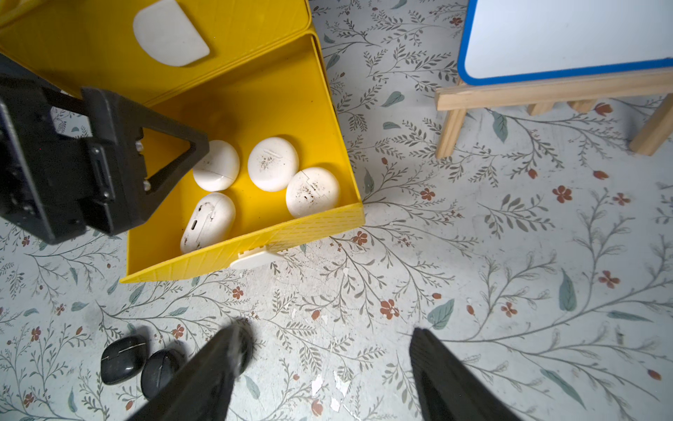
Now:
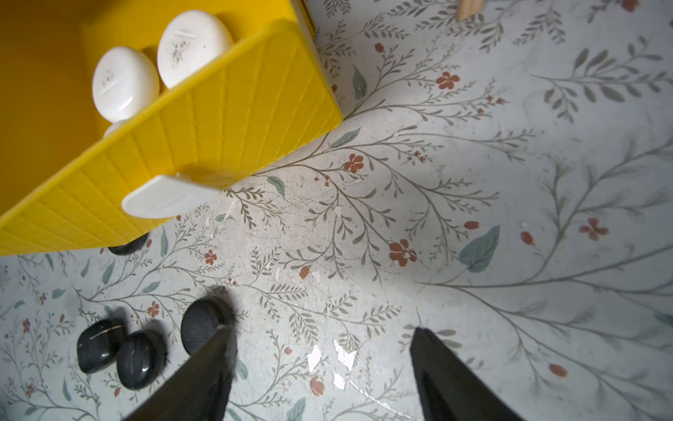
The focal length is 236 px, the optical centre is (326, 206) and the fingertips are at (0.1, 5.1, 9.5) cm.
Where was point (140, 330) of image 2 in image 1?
[163, 349]
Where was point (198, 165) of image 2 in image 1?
[278, 242]
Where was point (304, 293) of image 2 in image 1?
[314, 331]
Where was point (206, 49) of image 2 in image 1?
[285, 166]
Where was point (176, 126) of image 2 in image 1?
[285, 231]
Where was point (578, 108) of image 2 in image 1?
[503, 230]
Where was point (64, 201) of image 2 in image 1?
[198, 260]
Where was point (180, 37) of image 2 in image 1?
[268, 154]
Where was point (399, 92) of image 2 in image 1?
[395, 194]
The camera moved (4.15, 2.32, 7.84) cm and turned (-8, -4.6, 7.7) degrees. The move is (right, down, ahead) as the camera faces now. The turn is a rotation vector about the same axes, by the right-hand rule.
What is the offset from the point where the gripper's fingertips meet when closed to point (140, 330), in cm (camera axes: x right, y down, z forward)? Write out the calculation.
Same point in image 1: (163, 349)
Lens distortion: small
With the camera's turn undone = (163, 349) rotated by (8, 4.6, -7.7) degrees = (216, 319)
Disparity in x = 216 - 140 = 76 px
Pixels from centre = 216 - 326 = -110 px
Depth = (focal length * move right - pixels from centre * move ahead) / disparity = (236 * 4.15 - (-110) * 7.84) / 76 = (979.4 - (-862.4)) / 76 = 1841.8 / 76 = 24.2 cm
Right of the camera: about -19.1 cm
Down from the camera: about 11.9 cm
Offset = (right, down, depth) - fingertips = (-19.1, 11.9, 24.2) - (0.1, 5.1, 9.5) = (-19.2, 6.8, 14.7) cm
Would closing now pinch that exact spot? no
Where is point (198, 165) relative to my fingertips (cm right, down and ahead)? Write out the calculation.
Same point in image 1: (278, 242)
Lens distortion: small
With the camera's turn undone = (278, 242) rotated by (8, 4.6, -7.7) degrees = (301, 213)
Disparity in x = 301 - 198 = 103 px
Pixels from centre = 301 - 326 = -25 px
Depth = (focal length * move right - pixels from centre * move ahead) / disparity = (236 * 4.15 - (-25) * 7.84) / 103 = (979.4 - (-196)) / 103 = 1175.4 / 103 = 11.4 cm
Right of the camera = (x - centre x) * depth / focal length = (198 - 326) * 11.4 / 236 = -6.2 cm
Down from the camera = (y - centre y) * depth / focal length = (165 - 206) * 11.4 / 236 = -2.0 cm
Offset = (right, down, depth) - fingertips = (-6.2, -2.0, 11.4) - (0.1, 5.1, 9.5) = (-6.3, -7.1, 1.9) cm
Would closing now pinch that exact spot? no
